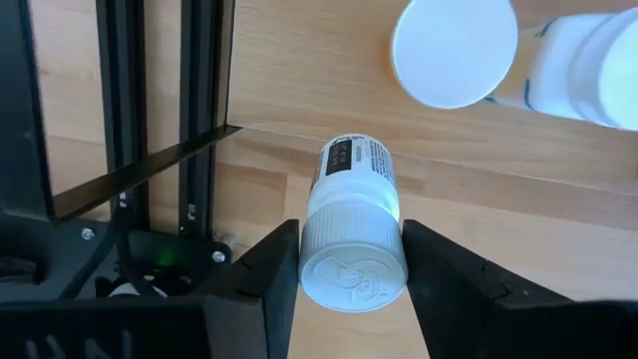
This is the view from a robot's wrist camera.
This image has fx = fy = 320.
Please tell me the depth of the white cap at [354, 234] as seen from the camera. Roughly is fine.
0.09 m or so.

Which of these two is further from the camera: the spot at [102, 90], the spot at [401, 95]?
The more distant is the spot at [102, 90].

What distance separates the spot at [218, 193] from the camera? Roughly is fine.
Approximately 0.27 m.

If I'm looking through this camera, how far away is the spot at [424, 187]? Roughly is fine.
I'd say 0.25 m.

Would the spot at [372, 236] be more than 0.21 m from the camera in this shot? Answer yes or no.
No

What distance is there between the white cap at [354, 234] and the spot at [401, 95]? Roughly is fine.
Straight line: 0.12 m.

